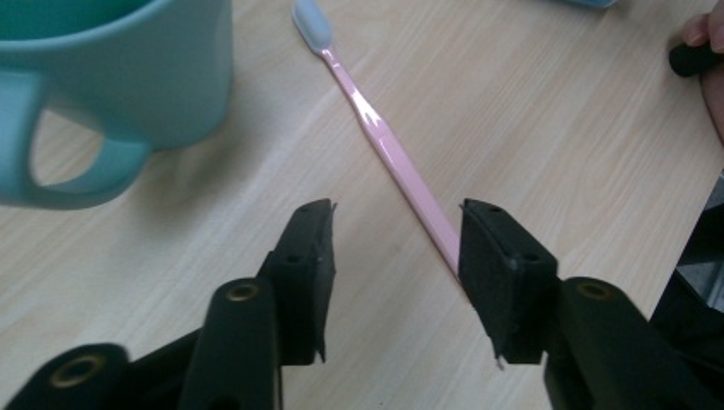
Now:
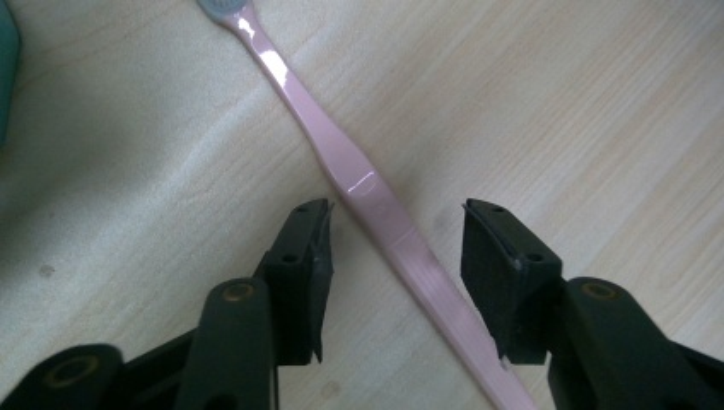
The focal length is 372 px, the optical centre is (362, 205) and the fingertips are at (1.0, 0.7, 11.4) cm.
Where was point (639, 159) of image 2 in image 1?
[557, 110]
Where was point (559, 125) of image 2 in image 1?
[502, 93]
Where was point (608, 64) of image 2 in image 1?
[523, 59]
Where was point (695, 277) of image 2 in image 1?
[618, 180]
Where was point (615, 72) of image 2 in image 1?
[528, 63]
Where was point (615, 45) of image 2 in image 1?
[524, 50]
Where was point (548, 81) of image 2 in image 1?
[490, 70]
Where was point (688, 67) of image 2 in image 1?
[572, 59]
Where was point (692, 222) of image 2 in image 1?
[605, 144]
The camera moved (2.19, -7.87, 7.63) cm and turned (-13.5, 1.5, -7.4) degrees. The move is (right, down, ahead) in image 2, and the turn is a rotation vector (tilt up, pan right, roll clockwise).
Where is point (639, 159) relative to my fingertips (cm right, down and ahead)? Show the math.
In image 1: (557, 110)
Lens distortion: small
With the camera's turn undone = (557, 110) rotated by (13.5, -1.5, 7.4) degrees = (578, 40)
Parallax in y = 40 − 159 = -119 px
Pixels from centre = 40 − 205 = -165 px
Depth = (focal length × move down − pixels from centre × move ahead) / parallax = (372 × (-7.87) − (-165) × 7.63) / (-119) = (-2927.64 − (-1258.95)) / (-119) = -1668.69 / (-119) = 14.0 cm
Right of the camera ≈ 10.6 cm
Down from the camera ≈ -1.7 cm
From the fingertips = (right, down, depth) − fingertips = (10.6, -1.7, 14.0) − (1.0, 0.7, 11.4) = (9.6, -2.4, 2.6) cm
Is that point where the fingertips would close? no
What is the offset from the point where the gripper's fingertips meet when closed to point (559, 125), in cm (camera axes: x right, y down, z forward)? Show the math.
In image 1: (502, 93)
Lens distortion: small
With the camera's turn undone = (502, 93) rotated by (13.5, -1.5, 7.4) degrees = (525, 11)
Parallax in y = 11 − 125 = -114 px
Pixels from centre = 11 − 205 = -194 px
Depth = (focal length × move down − pixels from centre × move ahead) / parallax = (372 × (-7.87) − (-194) × 7.63) / (-114) = (-2927.64 − (-1480.22)) / (-114) = -1447.42 / (-114) = 12.7 cm
Right of the camera = (x − centre x) × depth / focal length = (559 − 362) × 12.7 / 372 = 6.7 cm
Down from the camera = (y − centre y) × depth / focal length = (125 − 205) × 12.7 / 372 = -2.7 cm
From the fingertips = (right, down, depth) − fingertips = (6.7, -2.7, 12.7) − (1.0, 0.7, 11.4) = (5.7, -3.4, 1.3) cm
Is that point where the fingertips would close? no
